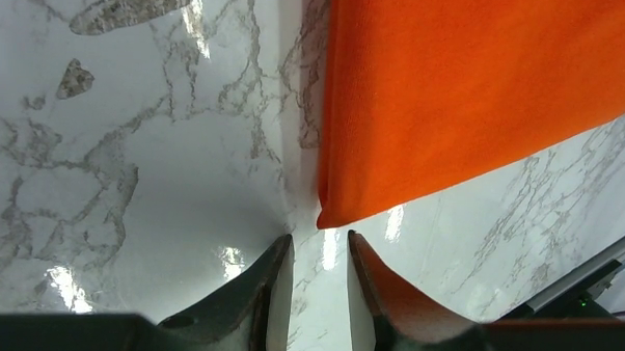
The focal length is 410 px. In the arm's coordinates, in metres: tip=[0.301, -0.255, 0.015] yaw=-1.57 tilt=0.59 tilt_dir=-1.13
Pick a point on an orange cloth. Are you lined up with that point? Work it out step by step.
Orange cloth: pixel (476, 54)
Where the gripper would land: (307, 233)
Gap right in the image ~ 0.051 m
Gap up in the image ~ 0.064 m
Image right, in the arm's axes = (cos(yaw), sin(yaw)) = (cos(-1.57), sin(-1.57)) = (0.001, -1.000)
Image up, in the arm's axes = (-sin(yaw), cos(yaw)) = (1.000, 0.001)
Move = gap right * image right + gap up * image up = 0.051 * (0.001, -1.000) + 0.064 * (1.000, 0.001) = (0.064, -0.051) m
Target = tip + move = (0.301, -0.255) + (0.064, -0.051) = (0.365, -0.306) m
Distance to move = sqrt(0.064**2 + (-0.051)**2) = 0.082 m
Lined up (within 0.02 m)? 0.082 >= 0.02, so no
